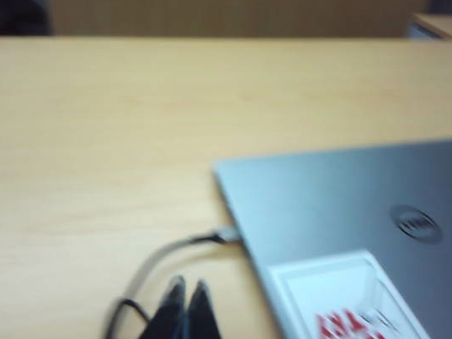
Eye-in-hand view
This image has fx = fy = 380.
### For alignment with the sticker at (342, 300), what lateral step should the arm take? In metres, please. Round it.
It comes to 0.09 m right.

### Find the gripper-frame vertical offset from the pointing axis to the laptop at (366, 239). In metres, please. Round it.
It's 0.15 m down in the gripper's frame.

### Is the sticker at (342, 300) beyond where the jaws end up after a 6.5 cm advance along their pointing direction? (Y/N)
Y

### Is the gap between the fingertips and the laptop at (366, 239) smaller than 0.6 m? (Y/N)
Y

